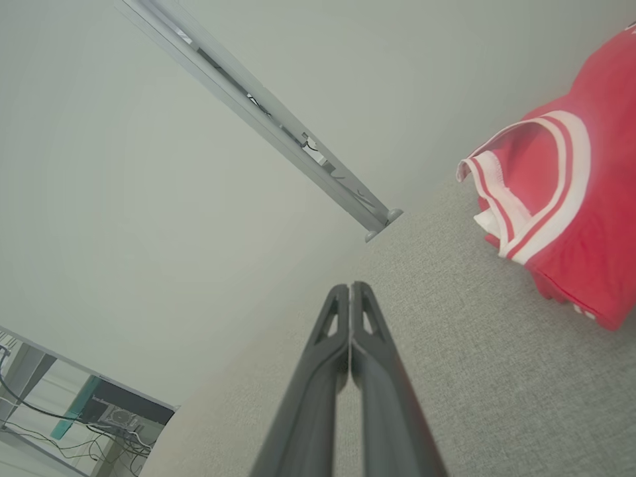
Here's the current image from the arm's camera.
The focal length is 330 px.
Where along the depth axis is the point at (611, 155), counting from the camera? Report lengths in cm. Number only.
14.2
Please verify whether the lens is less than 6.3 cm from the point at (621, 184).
No
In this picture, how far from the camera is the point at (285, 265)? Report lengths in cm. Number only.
81.4
